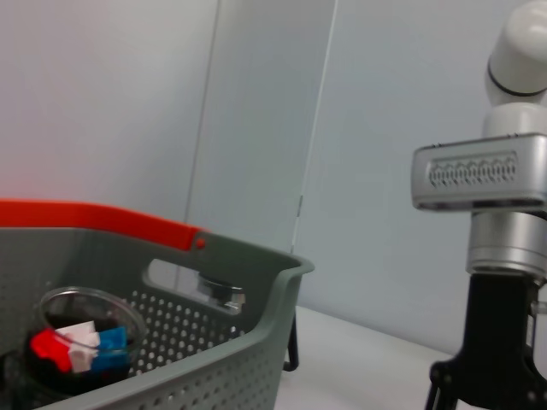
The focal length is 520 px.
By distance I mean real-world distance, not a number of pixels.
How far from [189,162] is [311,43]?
0.372m

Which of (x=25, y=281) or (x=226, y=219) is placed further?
(x=226, y=219)

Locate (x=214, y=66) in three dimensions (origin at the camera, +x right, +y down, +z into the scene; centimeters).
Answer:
(-6.8, -17.9, 65.7)

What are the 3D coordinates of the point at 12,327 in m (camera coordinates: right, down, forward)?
(-0.221, 0.103, 0.454)

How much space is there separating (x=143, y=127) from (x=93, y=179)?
8.5cm

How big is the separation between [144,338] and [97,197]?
21.2cm

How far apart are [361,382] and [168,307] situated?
324 millimetres

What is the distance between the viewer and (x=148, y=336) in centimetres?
48.0

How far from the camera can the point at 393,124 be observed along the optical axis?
0.914 meters

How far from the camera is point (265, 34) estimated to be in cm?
74.7

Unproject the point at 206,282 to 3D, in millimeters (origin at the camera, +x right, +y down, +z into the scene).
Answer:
(-73, 88, 615)

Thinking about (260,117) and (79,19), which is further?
(260,117)

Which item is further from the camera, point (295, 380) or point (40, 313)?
point (295, 380)

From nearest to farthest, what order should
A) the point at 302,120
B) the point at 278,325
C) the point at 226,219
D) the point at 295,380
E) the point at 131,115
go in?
the point at 278,325 → the point at 131,115 → the point at 295,380 → the point at 226,219 → the point at 302,120

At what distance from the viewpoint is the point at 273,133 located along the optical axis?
0.840 metres

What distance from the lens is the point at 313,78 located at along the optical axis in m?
0.936

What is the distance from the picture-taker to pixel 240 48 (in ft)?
2.292

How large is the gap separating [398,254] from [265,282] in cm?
55.0

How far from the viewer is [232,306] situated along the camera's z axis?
2.011ft

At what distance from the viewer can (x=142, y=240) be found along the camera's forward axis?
487mm

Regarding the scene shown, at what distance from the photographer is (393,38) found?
90.9 centimetres

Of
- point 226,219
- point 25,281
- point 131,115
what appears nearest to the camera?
point 25,281

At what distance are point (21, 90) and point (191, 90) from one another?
224 mm
